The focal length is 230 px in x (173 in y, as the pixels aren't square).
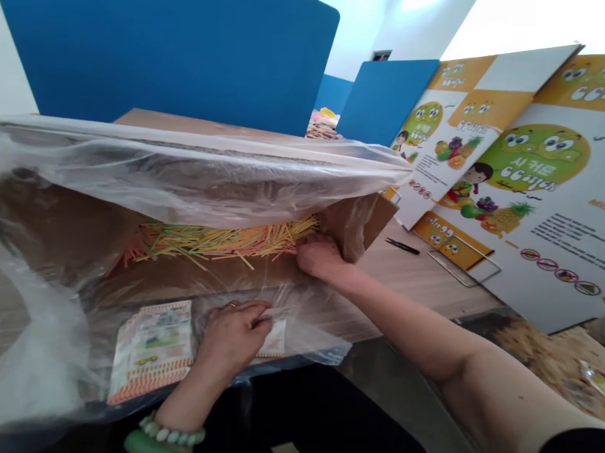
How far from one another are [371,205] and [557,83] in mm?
512

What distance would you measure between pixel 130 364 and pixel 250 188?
31.9 cm

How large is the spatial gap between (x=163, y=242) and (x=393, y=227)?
25.85 inches

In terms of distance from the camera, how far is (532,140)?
464 millimetres

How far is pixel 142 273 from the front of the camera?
1.289ft

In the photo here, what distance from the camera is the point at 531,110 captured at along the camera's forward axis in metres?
0.444

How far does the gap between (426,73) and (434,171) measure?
0.787 m

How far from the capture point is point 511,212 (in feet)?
1.711

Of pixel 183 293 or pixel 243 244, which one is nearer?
pixel 183 293

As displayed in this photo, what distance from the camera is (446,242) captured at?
2.209ft

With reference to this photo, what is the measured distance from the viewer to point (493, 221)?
0.558 m

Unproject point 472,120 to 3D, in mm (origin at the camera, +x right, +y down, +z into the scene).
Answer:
(437, -363, 551)

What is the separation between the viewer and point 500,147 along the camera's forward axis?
0.521 m

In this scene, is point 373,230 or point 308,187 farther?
point 373,230

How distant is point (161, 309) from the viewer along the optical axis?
1.180 ft

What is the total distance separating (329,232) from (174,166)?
36.9 cm

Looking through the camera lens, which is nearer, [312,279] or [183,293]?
[183,293]

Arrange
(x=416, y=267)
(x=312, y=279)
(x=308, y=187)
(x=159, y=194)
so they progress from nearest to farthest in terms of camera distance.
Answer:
1. (x=159, y=194)
2. (x=308, y=187)
3. (x=312, y=279)
4. (x=416, y=267)

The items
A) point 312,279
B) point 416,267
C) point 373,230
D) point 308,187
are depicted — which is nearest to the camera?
point 308,187

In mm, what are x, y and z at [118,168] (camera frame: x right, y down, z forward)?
(-117, -50, 150)

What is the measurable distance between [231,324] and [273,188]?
25.0 cm

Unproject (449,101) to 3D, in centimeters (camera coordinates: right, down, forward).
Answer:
(43.4, -48.9, 62.9)

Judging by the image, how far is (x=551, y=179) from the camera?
1.481 feet
